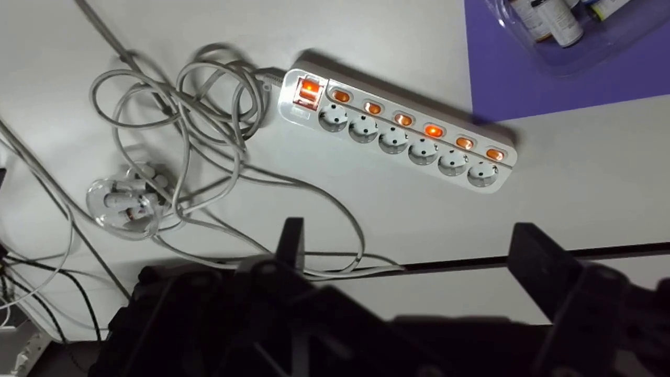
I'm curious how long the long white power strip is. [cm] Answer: approx. 31.3 centimetres
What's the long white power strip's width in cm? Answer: approx. 8.0 centimetres
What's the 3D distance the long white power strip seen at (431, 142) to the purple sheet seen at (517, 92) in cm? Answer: approx. 12.0 centimetres
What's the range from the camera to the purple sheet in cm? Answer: approx. 48.1 centimetres
